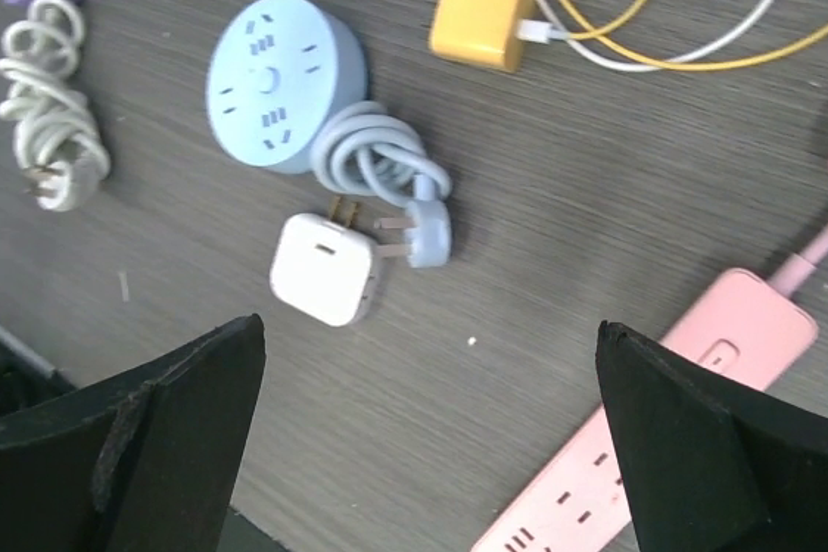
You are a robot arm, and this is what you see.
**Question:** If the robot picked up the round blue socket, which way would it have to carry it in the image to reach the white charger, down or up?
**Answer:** down

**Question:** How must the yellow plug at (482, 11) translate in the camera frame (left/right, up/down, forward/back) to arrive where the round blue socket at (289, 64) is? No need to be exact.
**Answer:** left by 106 mm, down by 12 mm, forward by 41 mm

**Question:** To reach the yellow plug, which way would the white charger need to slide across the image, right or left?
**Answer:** right

